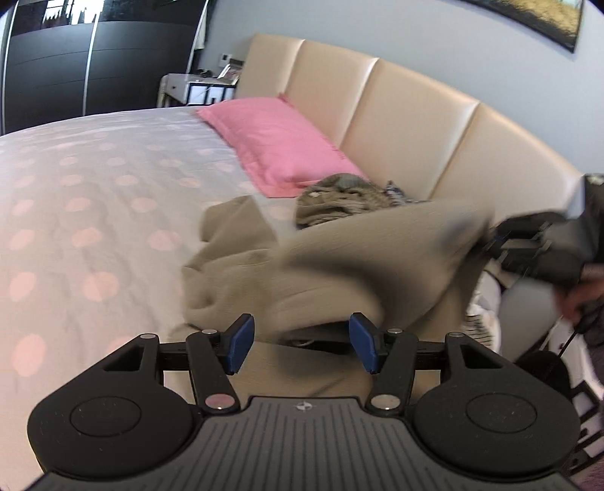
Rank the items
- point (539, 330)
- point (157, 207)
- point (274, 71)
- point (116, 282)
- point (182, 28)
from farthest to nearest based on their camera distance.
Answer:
point (182, 28) > point (274, 71) > point (539, 330) > point (157, 207) > point (116, 282)

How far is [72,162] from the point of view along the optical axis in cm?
61.9

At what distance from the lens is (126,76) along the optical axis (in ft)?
5.16

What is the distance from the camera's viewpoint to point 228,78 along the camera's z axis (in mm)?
1620

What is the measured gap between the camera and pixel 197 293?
38.0cm

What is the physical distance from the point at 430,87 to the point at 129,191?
3.445 ft

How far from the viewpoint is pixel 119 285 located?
39.4 cm

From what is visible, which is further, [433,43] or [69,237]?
[433,43]

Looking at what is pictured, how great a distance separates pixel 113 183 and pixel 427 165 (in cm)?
104.2

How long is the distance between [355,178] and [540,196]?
65.4 cm

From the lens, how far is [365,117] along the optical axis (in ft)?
3.51

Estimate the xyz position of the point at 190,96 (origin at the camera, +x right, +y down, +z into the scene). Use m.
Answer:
(-0.720, -0.963, 1.441)

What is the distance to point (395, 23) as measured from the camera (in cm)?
91.4

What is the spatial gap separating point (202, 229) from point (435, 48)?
3.723ft

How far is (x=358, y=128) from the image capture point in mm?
1110

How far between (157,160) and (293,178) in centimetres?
44.5

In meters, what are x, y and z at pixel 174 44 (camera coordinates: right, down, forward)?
(-1.099, -1.730, 1.672)

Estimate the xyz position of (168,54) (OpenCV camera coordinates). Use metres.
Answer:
(-1.152, -1.643, 1.710)

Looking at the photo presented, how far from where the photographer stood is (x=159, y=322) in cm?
37.5

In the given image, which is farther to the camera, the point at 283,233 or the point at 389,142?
the point at 389,142

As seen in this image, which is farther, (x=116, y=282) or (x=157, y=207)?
(x=157, y=207)

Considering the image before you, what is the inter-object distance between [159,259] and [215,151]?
2.010 feet

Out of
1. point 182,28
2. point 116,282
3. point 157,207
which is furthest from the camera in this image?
point 182,28
